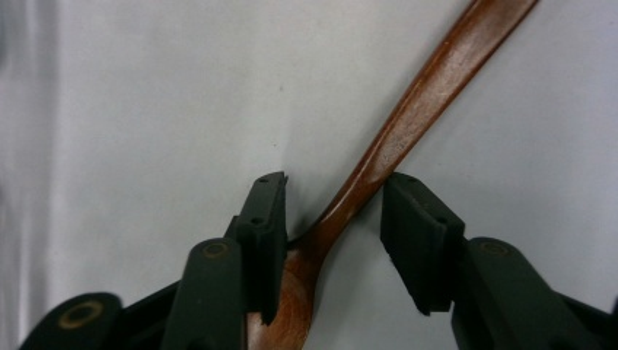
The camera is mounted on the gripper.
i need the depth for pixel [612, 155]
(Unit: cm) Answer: About 10.1 cm.
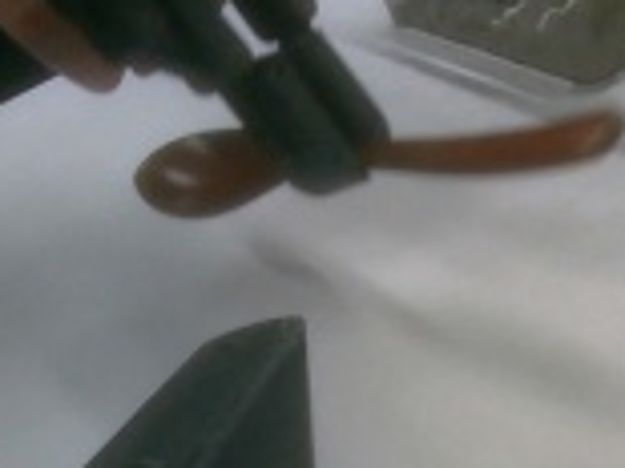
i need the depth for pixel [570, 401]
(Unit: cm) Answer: About 22.3 cm.
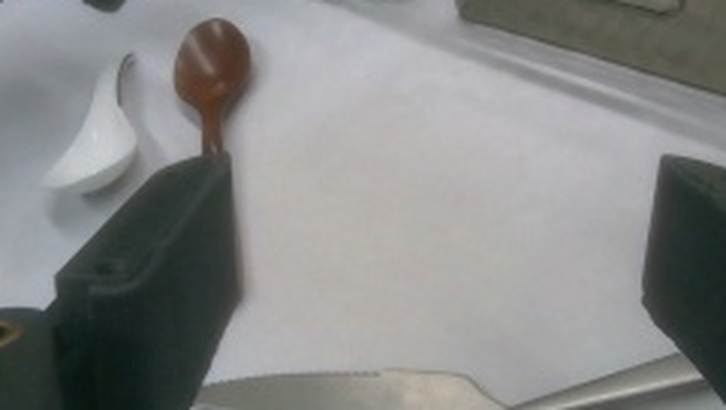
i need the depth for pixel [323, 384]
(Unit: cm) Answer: About 20.4 cm.
